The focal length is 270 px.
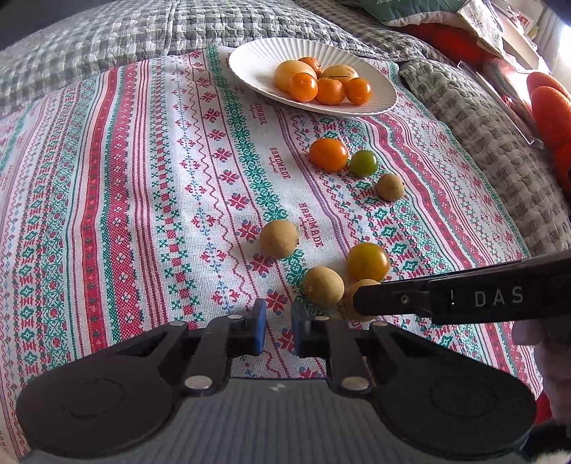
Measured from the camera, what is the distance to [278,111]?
252 mm

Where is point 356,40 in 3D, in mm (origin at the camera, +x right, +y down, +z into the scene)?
(145, -375, 366)

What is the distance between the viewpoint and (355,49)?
0.355 metres

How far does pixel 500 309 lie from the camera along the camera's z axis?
2.55 inches

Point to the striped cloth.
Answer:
(143, 178)

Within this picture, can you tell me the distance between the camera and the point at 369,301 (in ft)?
0.446

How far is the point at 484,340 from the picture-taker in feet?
0.579

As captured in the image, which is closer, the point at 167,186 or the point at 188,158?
the point at 167,186

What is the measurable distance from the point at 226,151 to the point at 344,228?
0.127m

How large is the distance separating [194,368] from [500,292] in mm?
100

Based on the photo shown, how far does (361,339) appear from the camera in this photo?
0.296ft

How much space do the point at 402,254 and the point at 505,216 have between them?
21.6cm

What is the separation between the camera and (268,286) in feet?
0.586

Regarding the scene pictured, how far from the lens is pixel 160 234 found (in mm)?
175

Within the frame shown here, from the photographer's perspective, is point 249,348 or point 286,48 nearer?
point 249,348

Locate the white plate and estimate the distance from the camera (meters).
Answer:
(250, 68), 0.266 meters

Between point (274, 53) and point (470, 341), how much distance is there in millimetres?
411

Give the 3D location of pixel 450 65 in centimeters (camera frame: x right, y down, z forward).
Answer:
(42.0, -43.5, 43.0)

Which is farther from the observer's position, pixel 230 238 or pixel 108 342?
pixel 230 238
